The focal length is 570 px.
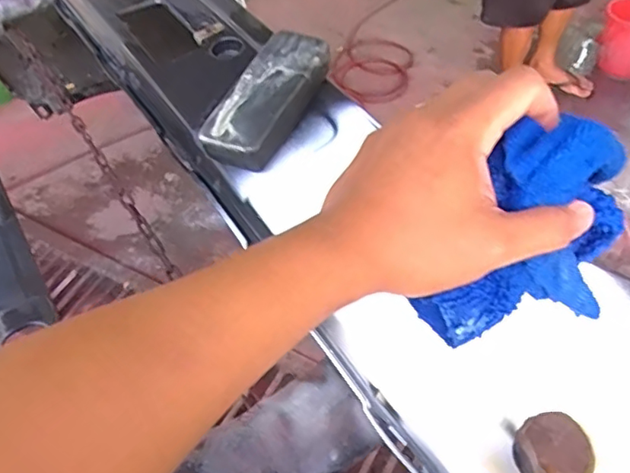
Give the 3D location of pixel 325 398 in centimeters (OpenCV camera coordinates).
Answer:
(0.6, 10.0, 35.3)

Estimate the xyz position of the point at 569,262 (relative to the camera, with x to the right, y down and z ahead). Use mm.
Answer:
(135, 14, 311)

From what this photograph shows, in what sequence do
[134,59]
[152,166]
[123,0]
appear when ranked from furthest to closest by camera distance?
[152,166] > [123,0] > [134,59]

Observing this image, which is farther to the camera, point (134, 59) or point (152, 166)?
point (152, 166)

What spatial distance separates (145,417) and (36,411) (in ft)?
0.133

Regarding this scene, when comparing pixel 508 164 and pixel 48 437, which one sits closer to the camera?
pixel 48 437

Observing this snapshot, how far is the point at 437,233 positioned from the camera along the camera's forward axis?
0.283m

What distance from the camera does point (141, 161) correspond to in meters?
2.073

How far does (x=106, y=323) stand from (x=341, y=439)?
18.1 cm

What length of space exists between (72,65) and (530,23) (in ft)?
4.627

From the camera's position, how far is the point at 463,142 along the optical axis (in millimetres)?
289

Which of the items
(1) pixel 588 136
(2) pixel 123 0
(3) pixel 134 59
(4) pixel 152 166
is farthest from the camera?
(4) pixel 152 166

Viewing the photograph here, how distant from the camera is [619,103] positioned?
2.443 m

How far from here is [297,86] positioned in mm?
387

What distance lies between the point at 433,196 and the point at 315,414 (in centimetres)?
15.6

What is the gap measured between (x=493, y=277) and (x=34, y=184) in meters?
2.076

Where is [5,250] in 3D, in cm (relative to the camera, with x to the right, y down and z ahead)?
(-22.9, 1.0, 41.5)

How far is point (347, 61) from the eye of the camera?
259.9cm

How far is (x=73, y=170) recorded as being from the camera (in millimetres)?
2135

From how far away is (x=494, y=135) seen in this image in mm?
297

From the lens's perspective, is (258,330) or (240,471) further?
(240,471)

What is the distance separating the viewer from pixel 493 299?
0.316 metres

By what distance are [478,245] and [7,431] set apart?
0.216 meters
